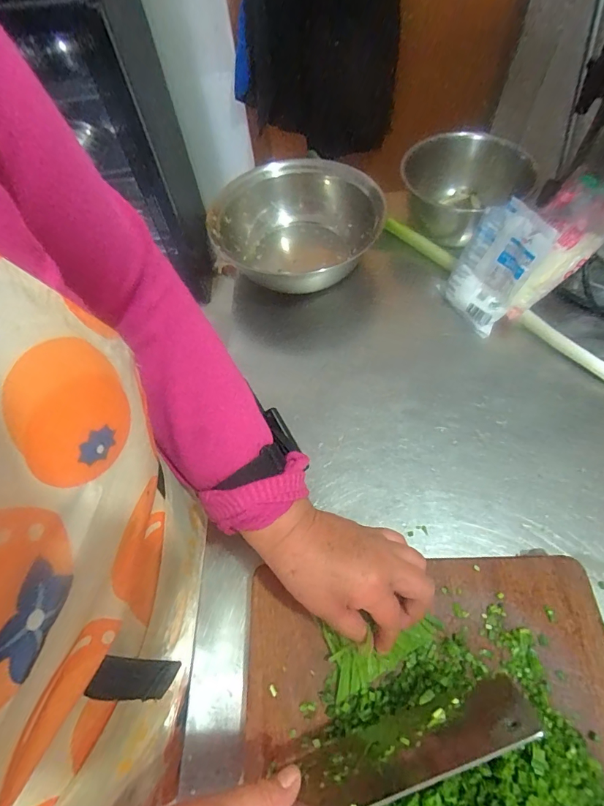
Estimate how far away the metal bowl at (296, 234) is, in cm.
66.5
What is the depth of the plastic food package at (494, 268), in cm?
55.7
